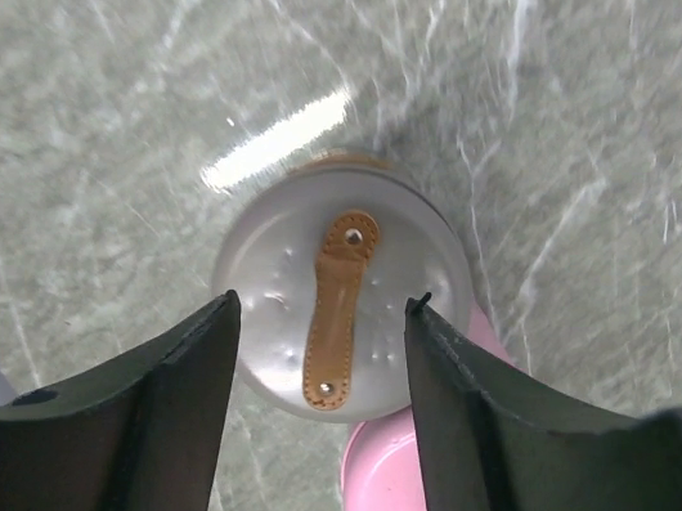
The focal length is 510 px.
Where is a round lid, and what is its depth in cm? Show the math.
Position in the image: (270, 263)
Edges: (259, 393), (415, 192)
Span in pixels = √((415 − 259)² + (393 − 192)²) = 254 px
Physical span ≈ 10.7 cm
Distance = focal length × physical span ÷ span in pixels = 510 × 10.7 ÷ 254 = 21.5 cm
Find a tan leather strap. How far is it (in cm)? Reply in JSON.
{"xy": [350, 241], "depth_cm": 19.1}
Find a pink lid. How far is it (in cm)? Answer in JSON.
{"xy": [382, 485], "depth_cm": 21.9}
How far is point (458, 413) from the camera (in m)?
0.08
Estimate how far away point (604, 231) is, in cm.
35.0
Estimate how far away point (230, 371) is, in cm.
13.8
